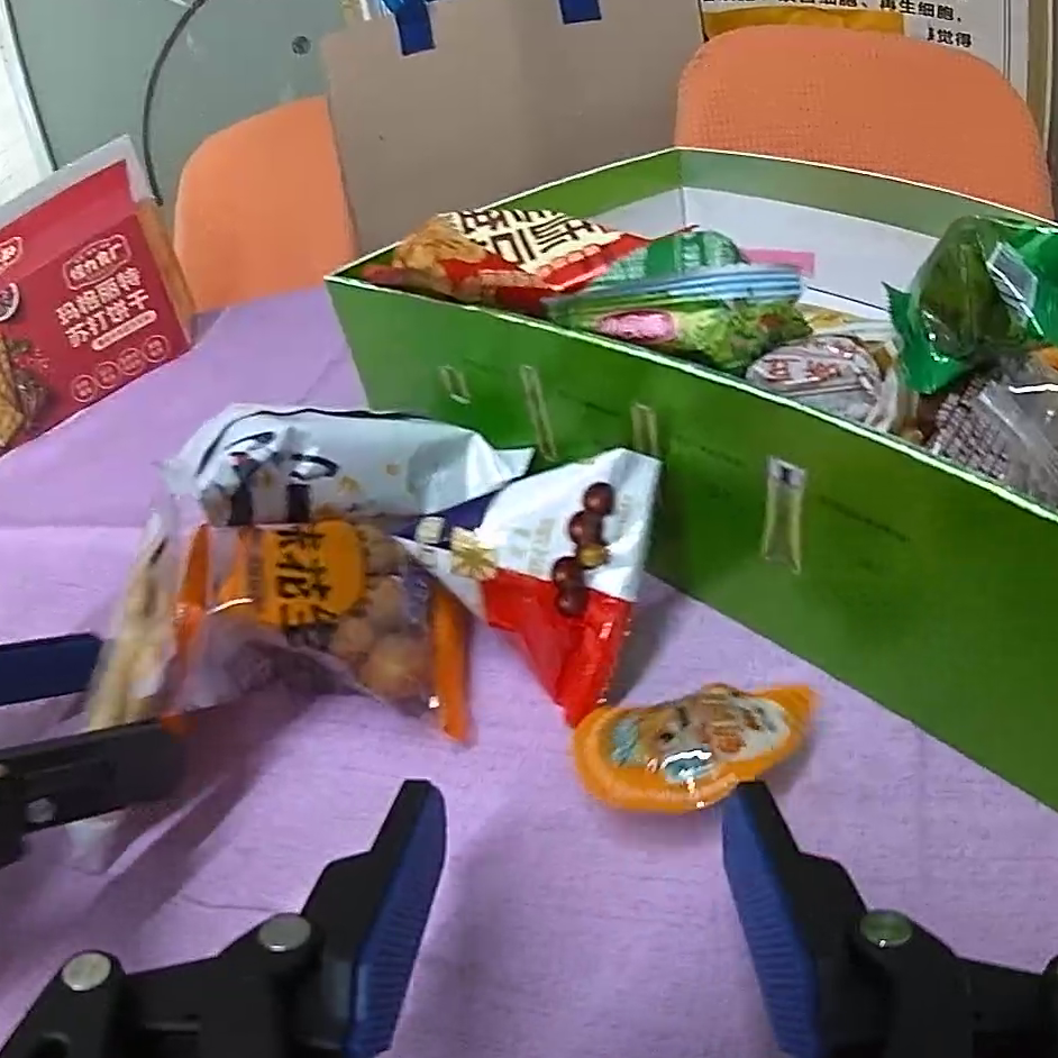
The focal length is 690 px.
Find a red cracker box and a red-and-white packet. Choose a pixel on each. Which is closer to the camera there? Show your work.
Red cracker box: at (58, 309), depth ≈ 31.5 cm
Red-and-white packet: at (545, 558), depth ≈ 14.7 cm
Depths: 14.7 < 31.5
Closer to the camera: red-and-white packet
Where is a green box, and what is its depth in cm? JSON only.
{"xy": [1045, 649], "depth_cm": 10.3}
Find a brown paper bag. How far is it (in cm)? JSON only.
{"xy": [520, 97], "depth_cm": 56.1}
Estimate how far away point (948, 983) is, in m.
0.064
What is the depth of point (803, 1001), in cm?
7.0
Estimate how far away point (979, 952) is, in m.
0.107
